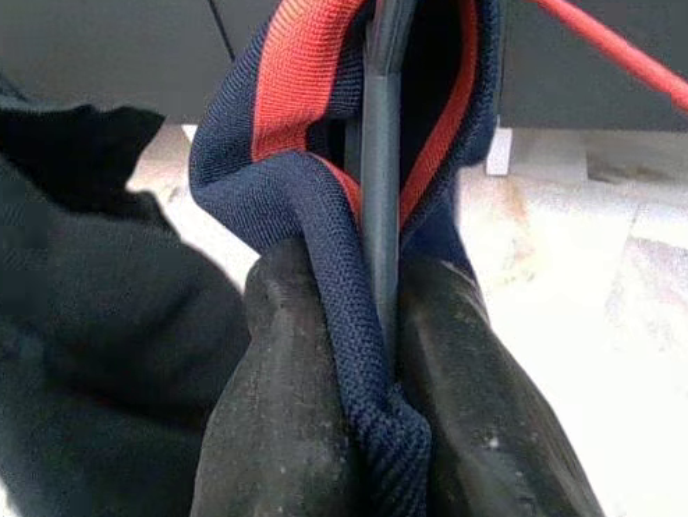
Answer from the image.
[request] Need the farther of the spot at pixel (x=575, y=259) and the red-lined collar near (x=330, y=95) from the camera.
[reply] spot at pixel (x=575, y=259)
